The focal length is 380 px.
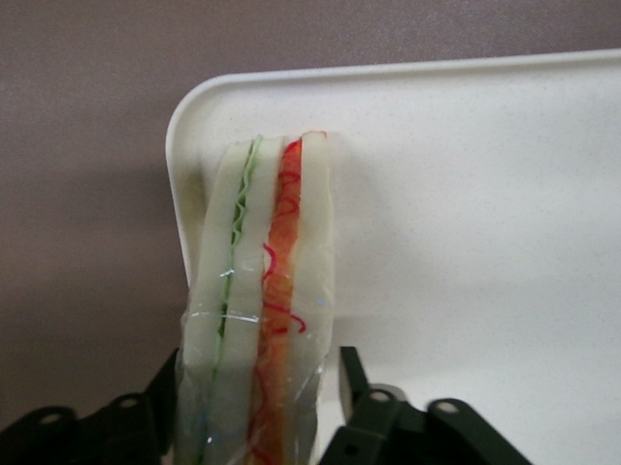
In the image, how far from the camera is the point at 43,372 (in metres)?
0.233

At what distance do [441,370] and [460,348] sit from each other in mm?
17

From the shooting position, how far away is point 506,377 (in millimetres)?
207

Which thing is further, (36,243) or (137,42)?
(36,243)

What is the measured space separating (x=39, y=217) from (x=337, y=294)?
0.165 meters

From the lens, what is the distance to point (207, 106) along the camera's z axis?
17.3 centimetres

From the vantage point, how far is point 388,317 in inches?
7.90

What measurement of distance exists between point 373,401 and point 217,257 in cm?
7.0

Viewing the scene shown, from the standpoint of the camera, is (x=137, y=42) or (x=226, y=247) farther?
(x=137, y=42)

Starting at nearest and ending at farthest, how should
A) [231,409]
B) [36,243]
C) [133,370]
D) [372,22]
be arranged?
[231,409], [372,22], [36,243], [133,370]

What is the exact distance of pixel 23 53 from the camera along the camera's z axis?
174 millimetres

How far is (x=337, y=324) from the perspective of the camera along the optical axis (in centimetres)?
20.4

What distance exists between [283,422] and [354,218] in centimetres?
10.0

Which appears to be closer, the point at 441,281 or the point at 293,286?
the point at 293,286

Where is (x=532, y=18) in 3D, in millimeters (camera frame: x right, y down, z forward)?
(91, -90, 155)

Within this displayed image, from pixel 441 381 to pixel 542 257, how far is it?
0.086m

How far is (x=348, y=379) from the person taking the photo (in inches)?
4.97

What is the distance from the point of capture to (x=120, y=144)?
0.605ft

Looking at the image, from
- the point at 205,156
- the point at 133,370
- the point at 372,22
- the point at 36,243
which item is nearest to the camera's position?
the point at 372,22

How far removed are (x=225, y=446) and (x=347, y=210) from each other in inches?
4.44

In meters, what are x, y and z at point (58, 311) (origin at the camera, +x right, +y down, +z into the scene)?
(-0.148, 0.043, 0.218)

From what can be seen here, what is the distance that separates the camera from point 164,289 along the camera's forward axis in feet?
0.682

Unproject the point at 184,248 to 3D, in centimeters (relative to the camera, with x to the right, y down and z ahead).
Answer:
(-6.5, 0.6, 19.0)
